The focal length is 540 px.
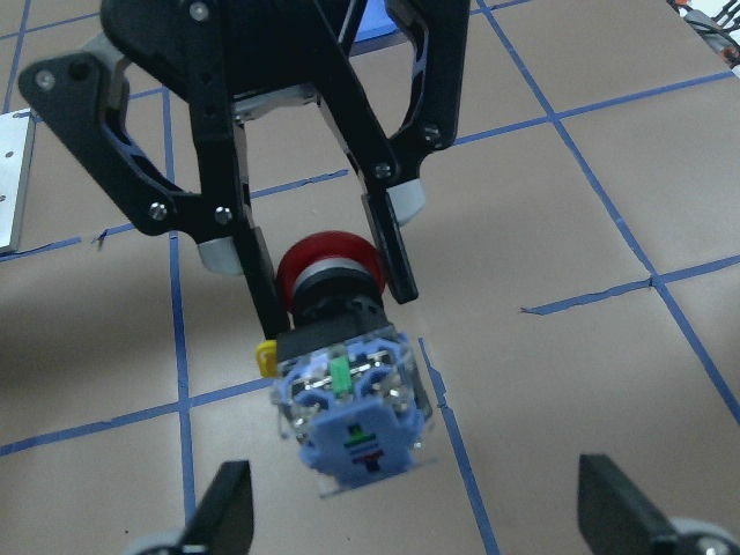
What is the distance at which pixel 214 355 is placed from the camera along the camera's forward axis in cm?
53.9

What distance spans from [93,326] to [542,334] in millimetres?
464

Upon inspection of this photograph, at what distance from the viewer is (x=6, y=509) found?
481 mm

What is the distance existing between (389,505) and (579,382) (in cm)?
20.2

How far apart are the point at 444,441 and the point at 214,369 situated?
9.18 inches

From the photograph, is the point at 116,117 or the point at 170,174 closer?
the point at 116,117

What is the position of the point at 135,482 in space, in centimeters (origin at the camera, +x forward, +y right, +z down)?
(48.1, -21.2, 18.4)

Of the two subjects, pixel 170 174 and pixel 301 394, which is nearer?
pixel 301 394

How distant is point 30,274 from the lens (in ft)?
2.03

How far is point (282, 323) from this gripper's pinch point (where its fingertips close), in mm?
66

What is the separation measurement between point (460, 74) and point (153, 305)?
0.49 metres

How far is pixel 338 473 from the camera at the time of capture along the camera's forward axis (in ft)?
0.46

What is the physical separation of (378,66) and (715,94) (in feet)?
1.40

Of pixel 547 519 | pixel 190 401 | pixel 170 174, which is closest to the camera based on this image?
pixel 547 519

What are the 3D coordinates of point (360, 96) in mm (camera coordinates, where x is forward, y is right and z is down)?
(171, -4, -58)

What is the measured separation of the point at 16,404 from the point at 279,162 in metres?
0.39

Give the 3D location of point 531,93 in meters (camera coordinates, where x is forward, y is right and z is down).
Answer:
(0.686, 0.203, -0.235)

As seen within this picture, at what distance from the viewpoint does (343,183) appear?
64.0 centimetres

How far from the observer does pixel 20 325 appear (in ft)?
1.91

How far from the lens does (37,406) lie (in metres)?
0.53

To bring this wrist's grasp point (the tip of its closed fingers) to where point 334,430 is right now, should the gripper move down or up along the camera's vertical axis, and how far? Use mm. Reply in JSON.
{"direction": "up", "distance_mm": 20}

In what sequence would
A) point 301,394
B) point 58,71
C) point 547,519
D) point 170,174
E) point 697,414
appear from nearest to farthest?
point 301,394
point 58,71
point 547,519
point 697,414
point 170,174

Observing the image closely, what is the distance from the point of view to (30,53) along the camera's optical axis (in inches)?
33.57

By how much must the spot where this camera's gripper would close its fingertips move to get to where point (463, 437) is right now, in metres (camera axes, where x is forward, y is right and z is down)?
(0.313, 0.068, 0.083)

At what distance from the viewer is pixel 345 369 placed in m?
0.14

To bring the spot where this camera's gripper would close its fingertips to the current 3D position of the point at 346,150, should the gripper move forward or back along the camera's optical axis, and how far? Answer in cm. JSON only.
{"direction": "forward", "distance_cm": 2.2}

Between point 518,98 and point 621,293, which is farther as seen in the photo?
point 518,98
